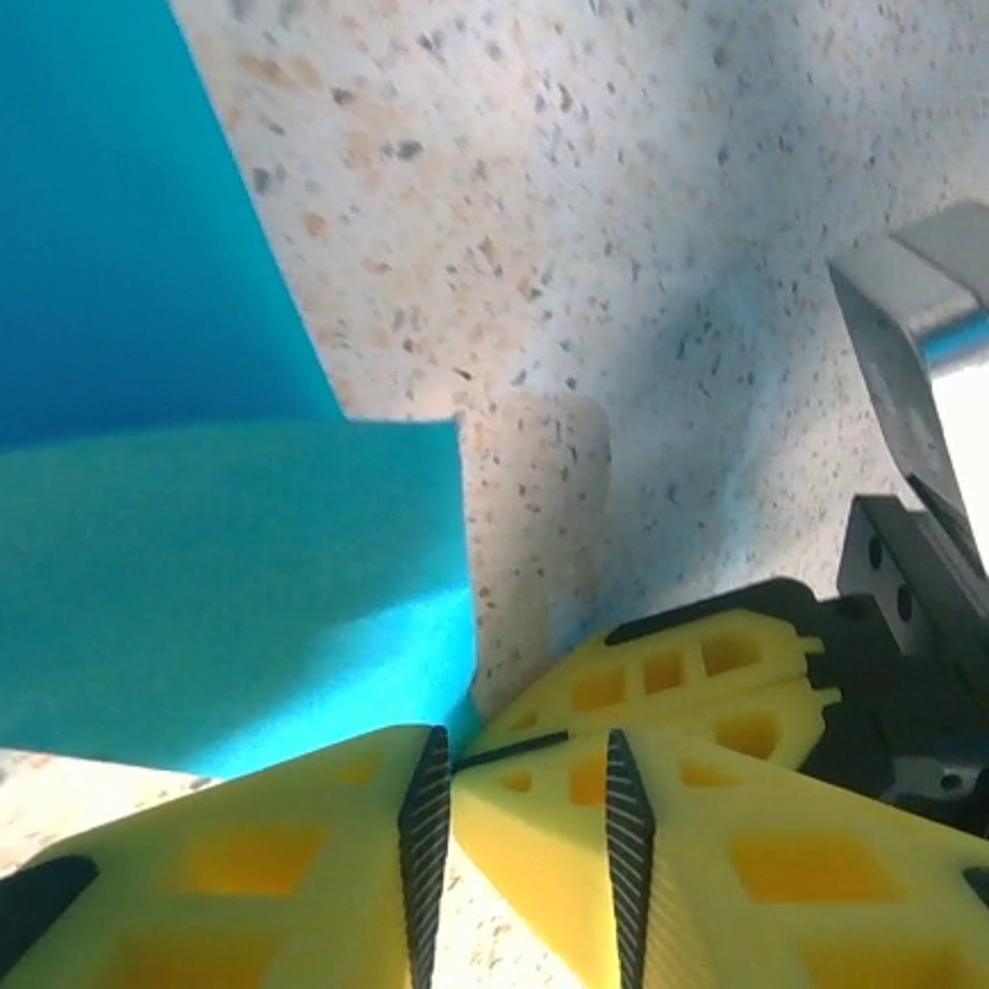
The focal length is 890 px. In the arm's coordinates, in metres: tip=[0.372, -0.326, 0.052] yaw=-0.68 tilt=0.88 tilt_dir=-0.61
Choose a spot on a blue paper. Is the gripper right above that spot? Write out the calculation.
Blue paper: at (221, 601)
Where the gripper would land: (318, 637)
Gap right in the image ≈ -0.012 m
Gap up in the image ≈ 0.012 m
Image right, in the arm's axes = (cos(yaw), sin(yaw)) = (cos(-0.68), sin(-0.68)) = (0.778, -0.629)
Image up, in the arm's axes = (-sin(yaw), cos(yaw)) = (0.629, 0.778)
Move = gap right · image right + gap up · image up = -0.012 · (0.778, -0.629) + 0.012 · (0.629, 0.778) = (-0.002, 0.017) m
Target = tip + move = (0.372, -0.326) + (-0.002, 0.017) = (0.370, -0.309) m
Distance to move = √((-0.002)² + 0.017²) = 0.017 m
Lined up (within 0.02 m)? 0.017 < 0.02, so yes
